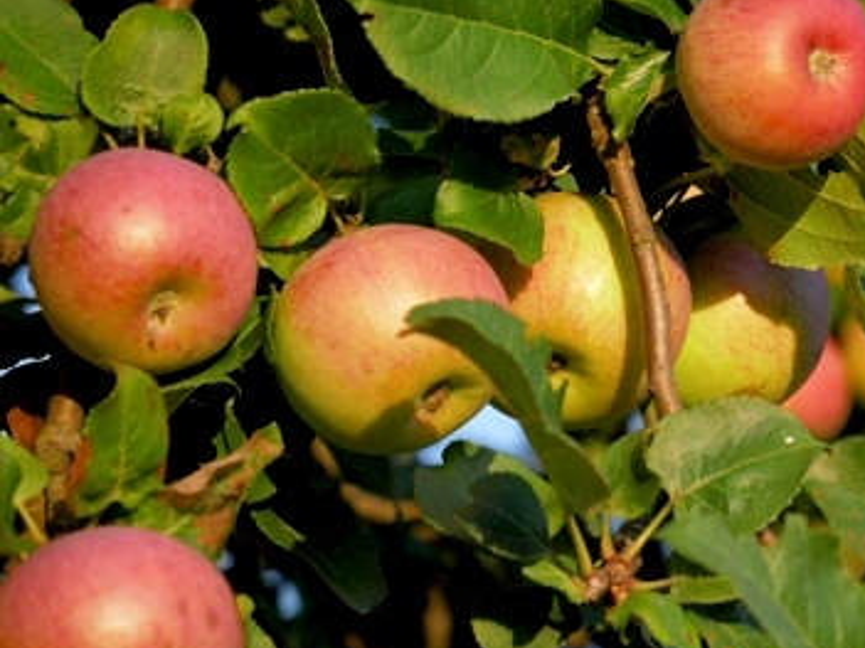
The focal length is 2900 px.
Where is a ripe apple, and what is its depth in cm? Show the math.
Position in the image: (375, 338)
Endpoints: (353, 449), (407, 225)
Size in pixels = sqrt((407 - 353)^2 + (449 - 225)^2) = 230 px
Real size: about 6.9 cm
Depth = focal length * real size / size in pixels = 2900 * 6.9 / 230 = 87.0 cm
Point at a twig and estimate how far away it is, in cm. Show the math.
Position in the image: (644, 259)
Endpoints: (600, 97), (676, 412)
Size in pixels = sqrt((676 - 600)^2 + (412 - 97)^2) = 324 px
Real size: about 10.3 cm
Depth = focal length * real size / size in pixels = 2900 * 10.3 / 324 = 92.2 cm
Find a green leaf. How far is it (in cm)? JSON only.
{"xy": [829, 636], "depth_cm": 83.9}
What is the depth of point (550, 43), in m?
0.92
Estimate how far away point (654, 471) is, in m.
0.90
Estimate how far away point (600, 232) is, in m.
0.94
